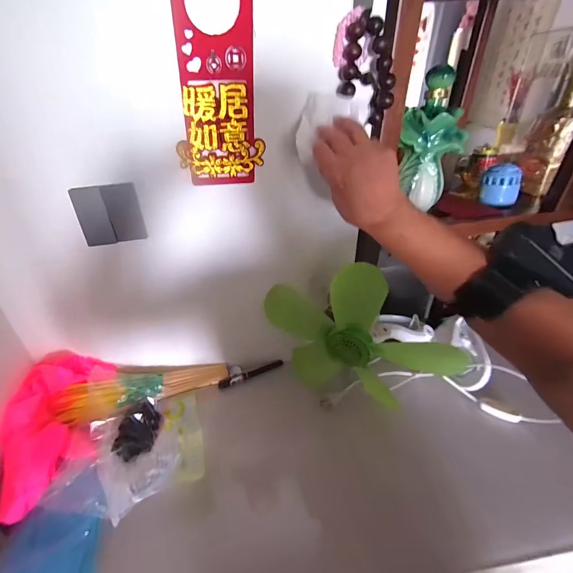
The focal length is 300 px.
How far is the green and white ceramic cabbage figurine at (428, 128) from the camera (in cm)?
54.3
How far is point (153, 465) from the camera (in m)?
0.47
